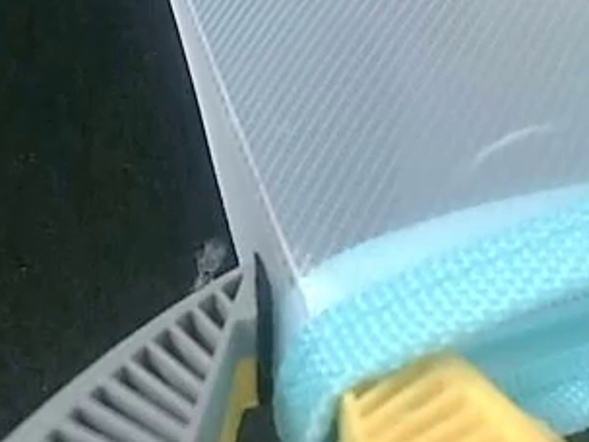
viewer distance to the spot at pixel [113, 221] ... 27 centimeters
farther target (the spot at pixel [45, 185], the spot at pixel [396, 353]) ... the spot at pixel [45, 185]
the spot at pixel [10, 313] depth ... 27 centimeters
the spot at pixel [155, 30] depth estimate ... 26 centimeters
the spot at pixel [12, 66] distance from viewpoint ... 26 centimeters
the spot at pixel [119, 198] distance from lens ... 27 centimeters
